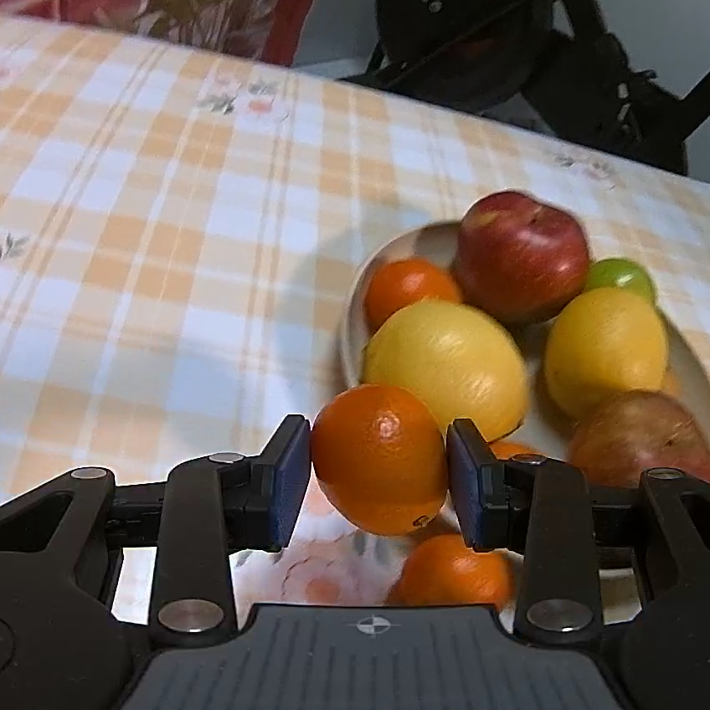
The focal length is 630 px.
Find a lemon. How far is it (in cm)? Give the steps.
Position in the image: (445, 352)
Edges: (384, 323), (526, 409)
Size in pixels = √((526 - 384)² + (409 - 323)²) = 166 px
Real size ≈ 6.2 cm
Distance from the camera = focal length × real size / size in pixels = 630 × 6.2 / 166 = 23.5 cm
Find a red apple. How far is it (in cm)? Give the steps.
Position in the image: (524, 258)
Edges: (458, 234), (582, 287)
Size in pixels = √((582 - 458)² + (287 - 234)²) = 135 px
Real size ≈ 6.2 cm
Distance from the camera = focal length × real size / size in pixels = 630 × 6.2 / 135 = 28.9 cm
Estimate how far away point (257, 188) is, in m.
0.333
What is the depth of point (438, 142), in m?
0.436
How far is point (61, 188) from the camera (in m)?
0.287
